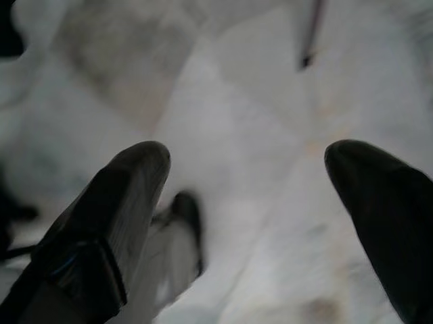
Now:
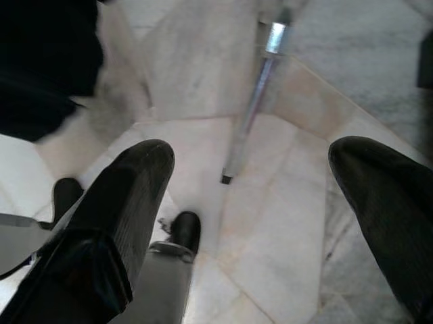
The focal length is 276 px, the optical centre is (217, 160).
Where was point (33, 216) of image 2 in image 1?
hidden
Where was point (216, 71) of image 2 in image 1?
out of view
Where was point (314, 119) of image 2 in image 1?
out of view
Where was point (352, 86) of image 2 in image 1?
out of view
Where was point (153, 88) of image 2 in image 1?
[199, 4]
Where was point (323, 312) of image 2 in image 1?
out of view
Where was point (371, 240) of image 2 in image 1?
on the gripper
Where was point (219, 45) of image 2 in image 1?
out of view
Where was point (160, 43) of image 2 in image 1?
out of view
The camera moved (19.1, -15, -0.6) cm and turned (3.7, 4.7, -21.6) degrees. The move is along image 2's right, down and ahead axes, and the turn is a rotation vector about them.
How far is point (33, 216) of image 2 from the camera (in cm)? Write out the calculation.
In image 1: hidden, so can't triangulate
Depth by eye ≈ 65.5 cm
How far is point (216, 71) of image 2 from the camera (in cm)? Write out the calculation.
In image 1: out of view, so can't triangulate
Depth by eye ≈ 67.6 cm
